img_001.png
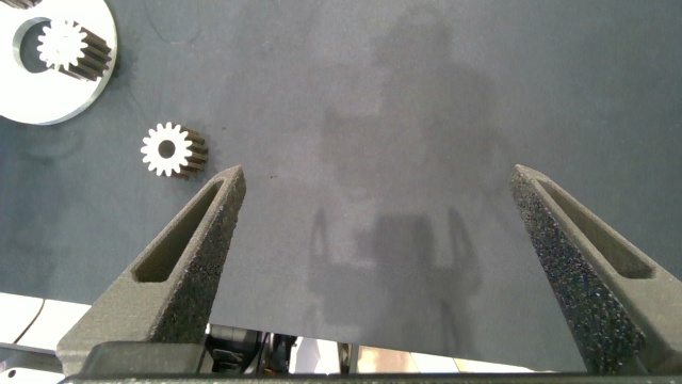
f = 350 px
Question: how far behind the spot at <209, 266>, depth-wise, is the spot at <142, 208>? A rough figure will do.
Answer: 20 centimeters

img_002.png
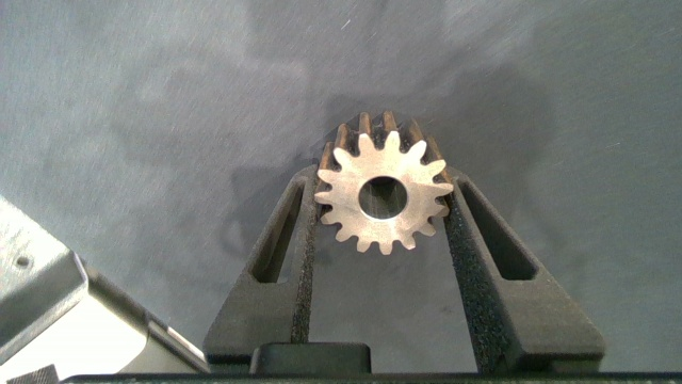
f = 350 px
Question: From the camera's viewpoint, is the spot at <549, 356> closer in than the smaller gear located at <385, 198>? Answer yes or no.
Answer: yes

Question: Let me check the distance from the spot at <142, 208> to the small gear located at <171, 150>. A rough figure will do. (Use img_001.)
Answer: 6 centimeters

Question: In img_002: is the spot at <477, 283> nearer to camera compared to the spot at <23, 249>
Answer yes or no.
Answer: yes

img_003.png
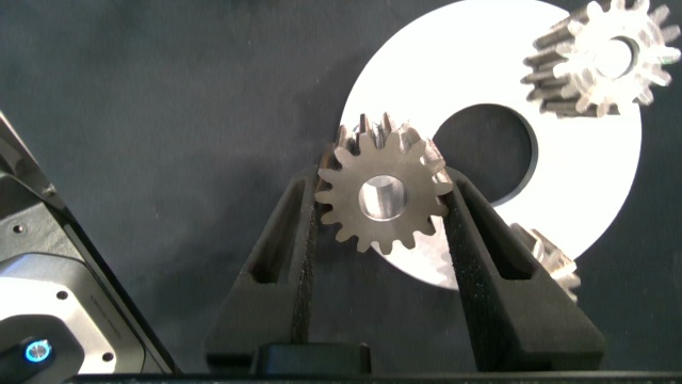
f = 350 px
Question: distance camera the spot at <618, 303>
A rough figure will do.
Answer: 18 centimeters

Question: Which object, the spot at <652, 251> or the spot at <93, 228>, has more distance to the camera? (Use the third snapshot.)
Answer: the spot at <93, 228>

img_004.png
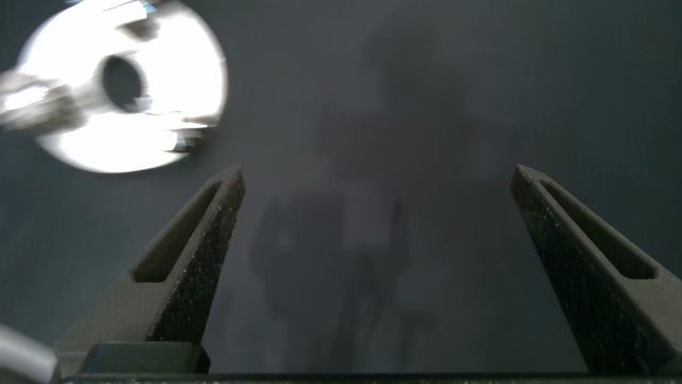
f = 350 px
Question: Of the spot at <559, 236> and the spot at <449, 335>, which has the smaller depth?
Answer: the spot at <559, 236>

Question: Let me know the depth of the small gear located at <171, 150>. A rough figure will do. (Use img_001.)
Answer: 27 centimeters

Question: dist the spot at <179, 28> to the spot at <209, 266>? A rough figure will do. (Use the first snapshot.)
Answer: 28 centimeters

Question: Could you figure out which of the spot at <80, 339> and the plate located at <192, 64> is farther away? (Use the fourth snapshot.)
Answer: the plate located at <192, 64>

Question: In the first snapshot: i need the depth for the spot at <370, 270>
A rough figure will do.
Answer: 27 centimeters

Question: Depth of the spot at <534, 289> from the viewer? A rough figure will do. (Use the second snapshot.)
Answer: 7 centimeters

